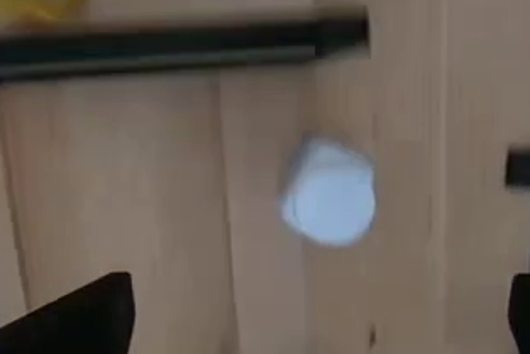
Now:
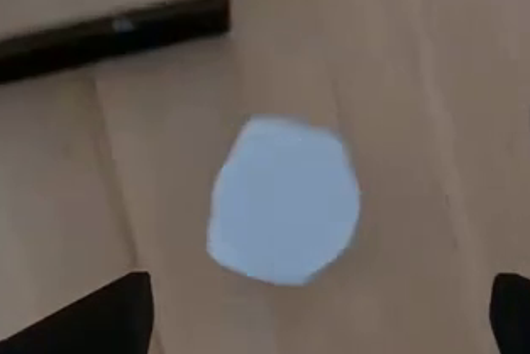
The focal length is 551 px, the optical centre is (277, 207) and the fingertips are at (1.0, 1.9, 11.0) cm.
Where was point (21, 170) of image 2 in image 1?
[163, 139]
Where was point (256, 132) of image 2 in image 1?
[322, 159]
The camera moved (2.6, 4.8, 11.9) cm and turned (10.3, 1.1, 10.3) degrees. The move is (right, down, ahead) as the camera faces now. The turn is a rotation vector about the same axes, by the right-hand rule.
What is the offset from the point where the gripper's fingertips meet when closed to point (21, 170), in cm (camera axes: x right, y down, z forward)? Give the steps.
Match in image 1: (163, 139)
Lens distortion: small
With the camera's turn undone = (163, 139) rotated by (-10.3, -1.1, -10.3) degrees = (151, 260)
Disparity in x = 151 − 21 = 130 px
Pixels from centre = 151 − 277 = -126 px
Depth = (focal length × move right − pixels from centre × move ahead) / disparity = (551 × 2.6 − (-126) × 11.9) / 130 = (1432.6 − (-1499.4)) / 130 = 2932 / 130 = 22.6 cm
Right of the camera = (x − centre x) × depth / focal length = (21 − 277) × 22.6 / 551 = -10.5 cm
Down from the camera = (y − centre y) × depth / focal length = (170 − 207) × 22.6 / 551 = -1.5 cm
From the fingertips = (right, down, depth) − fingertips = (-10.5, -1.5, 22.6) − (1.0, 1.9, 11.0) = (-11.5, -3.4, 11.6) cm
Between the fingers? no
